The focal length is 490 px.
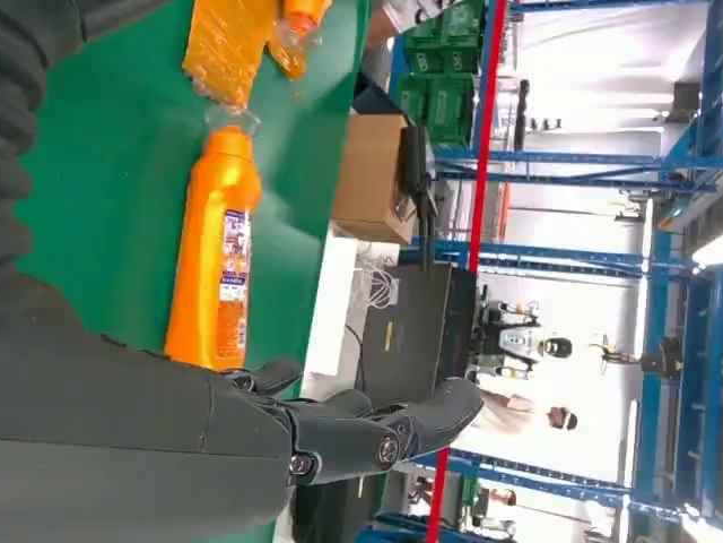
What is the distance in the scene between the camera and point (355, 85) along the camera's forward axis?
978 millimetres

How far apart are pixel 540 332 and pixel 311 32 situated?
3717mm

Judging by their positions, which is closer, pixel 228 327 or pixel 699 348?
pixel 228 327

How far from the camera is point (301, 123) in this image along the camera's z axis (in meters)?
0.777

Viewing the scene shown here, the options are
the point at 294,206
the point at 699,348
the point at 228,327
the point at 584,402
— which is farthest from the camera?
the point at 584,402

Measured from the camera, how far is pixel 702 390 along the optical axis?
2.233m

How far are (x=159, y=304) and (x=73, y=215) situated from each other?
135 mm

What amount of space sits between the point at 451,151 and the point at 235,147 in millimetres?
2228

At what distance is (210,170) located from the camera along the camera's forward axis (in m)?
0.508

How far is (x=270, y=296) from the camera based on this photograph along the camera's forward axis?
74.1 centimetres

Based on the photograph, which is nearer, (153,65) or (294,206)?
(153,65)

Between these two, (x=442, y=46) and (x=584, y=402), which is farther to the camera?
(x=584, y=402)

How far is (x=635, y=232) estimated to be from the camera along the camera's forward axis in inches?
191.26

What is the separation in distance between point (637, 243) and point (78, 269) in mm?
5356

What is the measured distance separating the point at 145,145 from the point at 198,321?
0.588 ft

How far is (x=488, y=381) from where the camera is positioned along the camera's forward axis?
4068mm

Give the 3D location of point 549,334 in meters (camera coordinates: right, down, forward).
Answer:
(1.568, 0.525, 4.058)

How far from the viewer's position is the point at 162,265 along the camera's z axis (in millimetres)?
506

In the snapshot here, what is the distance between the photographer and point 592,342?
3.947 metres

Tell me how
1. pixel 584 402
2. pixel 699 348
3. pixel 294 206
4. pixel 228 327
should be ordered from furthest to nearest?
1. pixel 584 402
2. pixel 699 348
3. pixel 294 206
4. pixel 228 327

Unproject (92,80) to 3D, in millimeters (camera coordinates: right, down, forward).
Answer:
(-225, -159, 407)

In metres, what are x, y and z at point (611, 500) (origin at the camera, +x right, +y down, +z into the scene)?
(1.226, 1.122, 2.361)

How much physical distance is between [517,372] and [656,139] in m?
3.252
